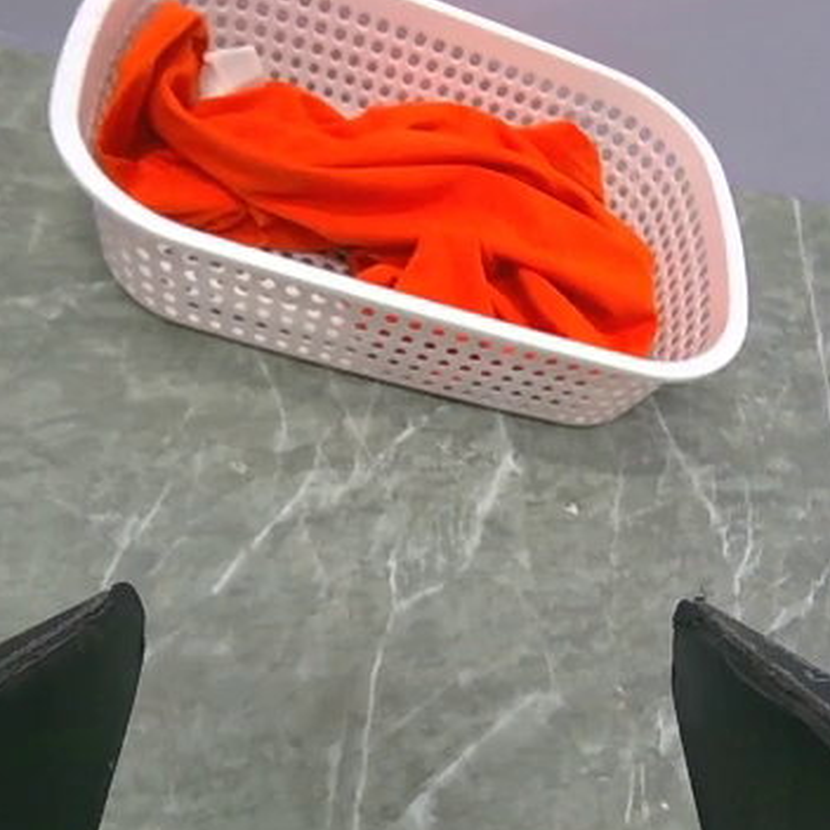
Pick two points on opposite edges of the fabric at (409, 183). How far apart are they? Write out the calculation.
Physical size: about 30.6 cm
Opposite edges: (113, 92), (652, 258)
Size in the image = sqrt((652 - 113)^2 + (258 - 92)^2) = 564 px
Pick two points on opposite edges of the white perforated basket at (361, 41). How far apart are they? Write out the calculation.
Physical size: about 35.4 cm
Opposite edges: (54, 76), (745, 307)
Size in the image = sqrt((745 - 54)^2 + (307 - 76)^2) = 729 px
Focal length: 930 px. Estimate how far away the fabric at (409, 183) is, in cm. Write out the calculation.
Depth = focal length * physical size / size in the image = 930 * 30.6 / 564 = 50.5 cm
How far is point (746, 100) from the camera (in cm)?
64.2
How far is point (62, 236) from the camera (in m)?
0.47
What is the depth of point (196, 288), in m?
0.43
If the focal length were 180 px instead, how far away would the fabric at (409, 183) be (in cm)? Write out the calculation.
Depth = focal length * physical size / size in the image = 180 * 30.6 / 564 = 9.8 cm
